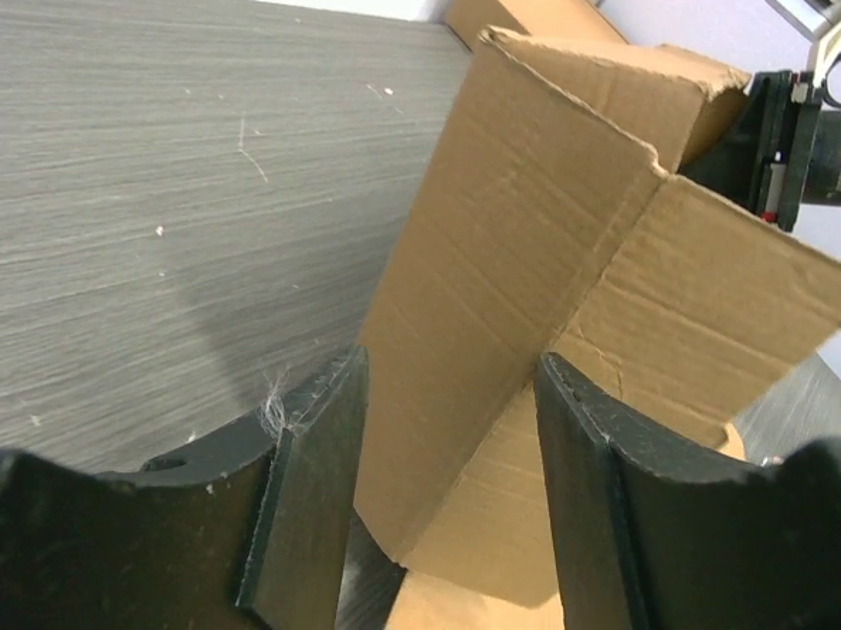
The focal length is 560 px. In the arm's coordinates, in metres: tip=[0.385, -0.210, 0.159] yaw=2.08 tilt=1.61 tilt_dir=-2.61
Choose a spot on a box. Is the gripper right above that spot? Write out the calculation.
Box: pixel (556, 233)
Where the gripper would land: (278, 520)
Gap right in the image ≈ 0.009 m
Gap up in the image ≈ 0.018 m
Image right, in the arm's axes = (cos(yaw), sin(yaw)) = (cos(2.08), sin(2.08)) = (-0.487, 0.873)
Image up, in the arm's axes = (-sin(yaw), cos(yaw)) = (-0.873, -0.487)
Move = gap right × image right + gap up × image up = 0.009 × (-0.487, 0.873) + 0.018 × (-0.873, -0.487) = (-0.020, -0.001) m
Target = tip + move = (0.385, -0.210) + (-0.020, -0.001) = (0.365, -0.211) m
Length of the move = √((-0.020)² + (-0.001)²) = 0.02002 m
Lined up (within 0.02 m)? 0.02002 ≥ 0.02, so no
